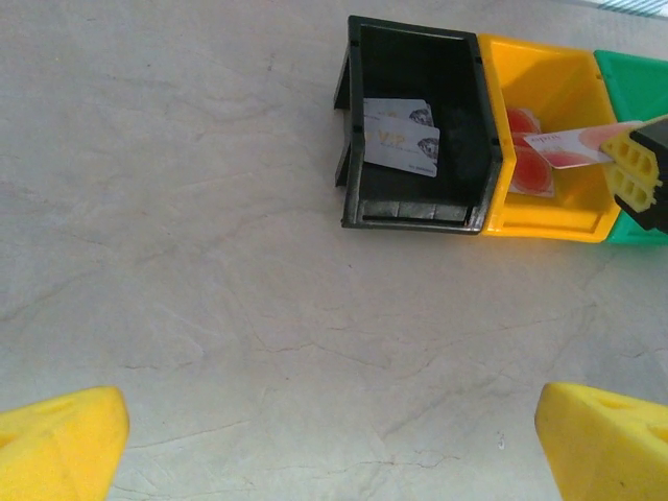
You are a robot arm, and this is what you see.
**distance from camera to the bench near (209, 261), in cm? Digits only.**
33.2

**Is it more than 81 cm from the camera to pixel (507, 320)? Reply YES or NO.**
NO

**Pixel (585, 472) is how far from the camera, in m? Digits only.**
0.078

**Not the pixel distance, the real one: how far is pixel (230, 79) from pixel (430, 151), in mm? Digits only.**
211

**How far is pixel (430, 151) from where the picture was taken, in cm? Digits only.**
39.8

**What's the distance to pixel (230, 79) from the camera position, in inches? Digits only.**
16.0

